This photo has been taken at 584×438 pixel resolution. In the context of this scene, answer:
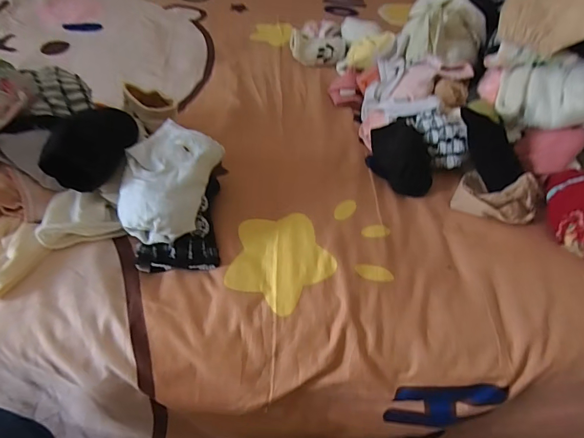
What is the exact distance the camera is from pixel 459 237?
1.433ft

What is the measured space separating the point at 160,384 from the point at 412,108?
43.3 cm

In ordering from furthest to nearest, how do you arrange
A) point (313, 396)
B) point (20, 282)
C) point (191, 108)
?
1. point (191, 108)
2. point (313, 396)
3. point (20, 282)

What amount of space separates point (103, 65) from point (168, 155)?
0.35 meters

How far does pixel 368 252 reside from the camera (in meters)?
0.41

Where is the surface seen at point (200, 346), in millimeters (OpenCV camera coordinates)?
(-81, 112, 351)

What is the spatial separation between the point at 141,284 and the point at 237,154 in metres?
0.21

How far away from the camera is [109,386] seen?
1.187 ft

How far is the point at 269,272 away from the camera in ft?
1.28

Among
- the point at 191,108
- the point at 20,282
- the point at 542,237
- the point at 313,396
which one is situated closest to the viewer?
the point at 20,282

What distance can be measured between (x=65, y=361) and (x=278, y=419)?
0.685ft

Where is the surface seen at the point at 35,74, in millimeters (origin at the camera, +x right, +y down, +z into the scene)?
(-278, -157, 430)

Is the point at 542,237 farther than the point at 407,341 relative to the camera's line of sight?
Yes

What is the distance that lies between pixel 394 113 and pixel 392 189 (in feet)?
0.36

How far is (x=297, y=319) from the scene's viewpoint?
36.5 centimetres

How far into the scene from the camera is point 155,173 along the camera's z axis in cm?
37.2

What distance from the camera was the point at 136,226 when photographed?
355 mm

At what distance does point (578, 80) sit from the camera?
457 mm

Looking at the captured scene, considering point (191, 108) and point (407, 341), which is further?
point (191, 108)

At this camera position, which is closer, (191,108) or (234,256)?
(234,256)

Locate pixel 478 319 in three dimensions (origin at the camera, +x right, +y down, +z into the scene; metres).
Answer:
(0.180, 0.097, 0.383)

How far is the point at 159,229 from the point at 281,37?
58.4 centimetres

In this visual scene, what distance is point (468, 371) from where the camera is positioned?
0.37 metres
